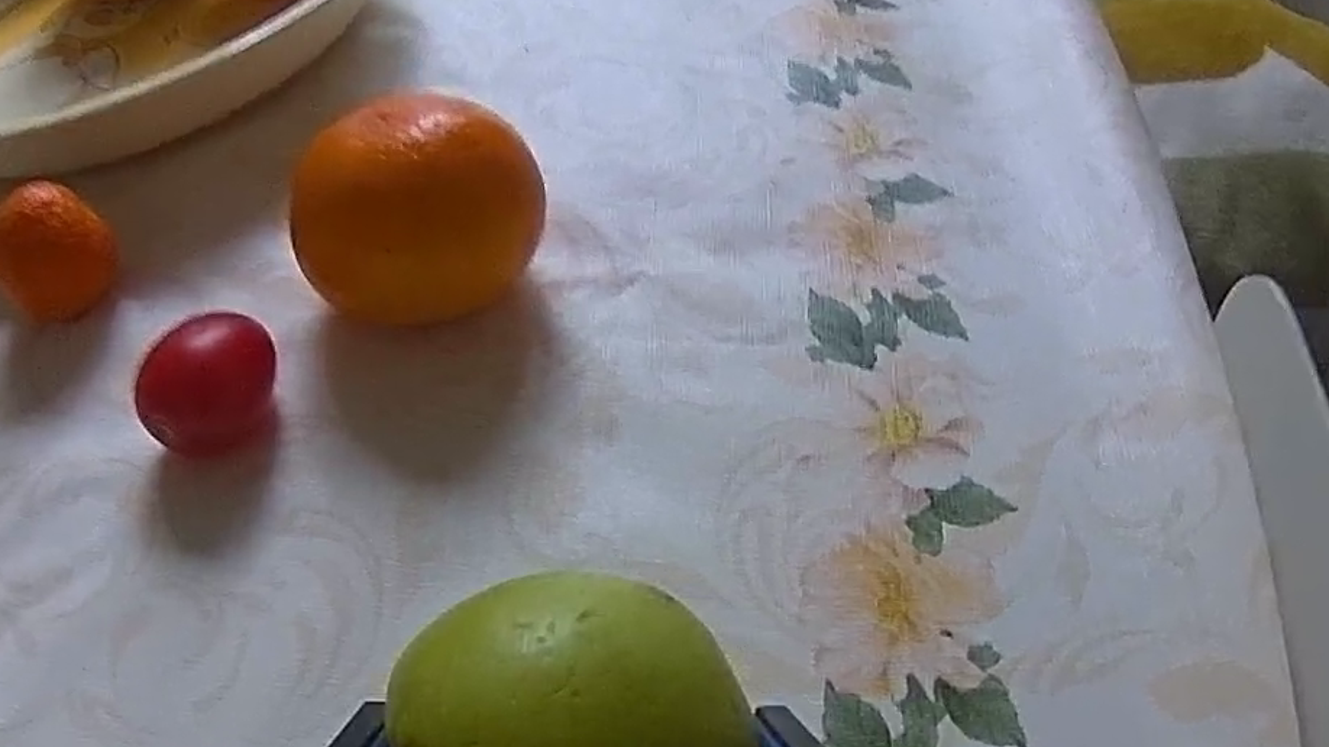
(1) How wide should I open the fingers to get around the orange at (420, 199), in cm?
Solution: 6 centimeters
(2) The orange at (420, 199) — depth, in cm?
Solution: 22 centimeters
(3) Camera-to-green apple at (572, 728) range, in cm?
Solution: 11 centimeters
